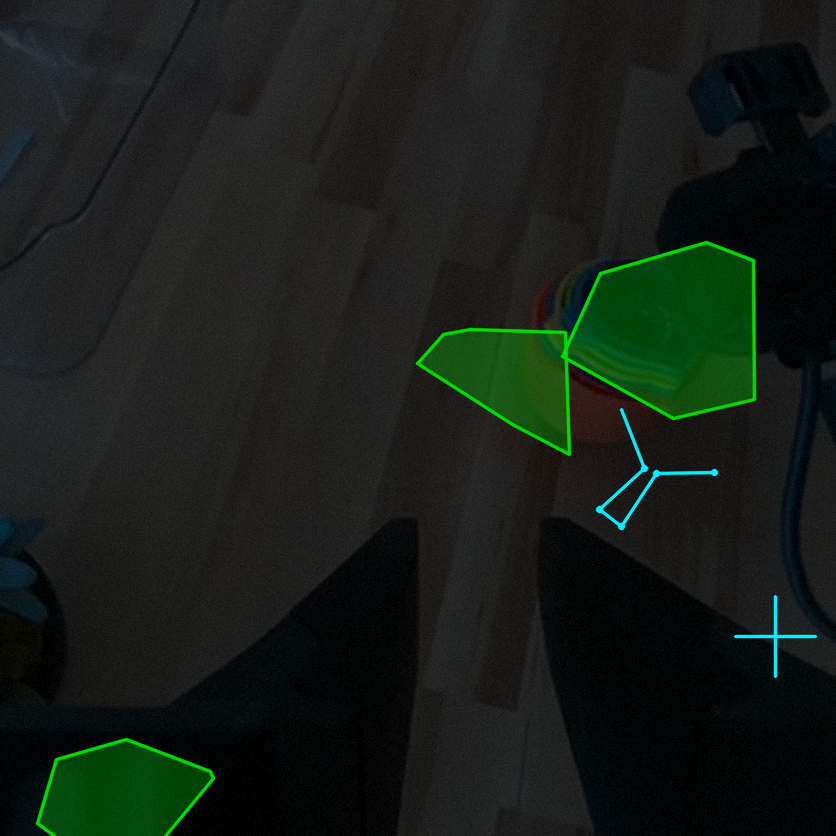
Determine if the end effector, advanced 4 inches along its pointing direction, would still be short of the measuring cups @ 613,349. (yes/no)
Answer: Yes.
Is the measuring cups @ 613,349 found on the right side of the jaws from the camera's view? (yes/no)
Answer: Yes.
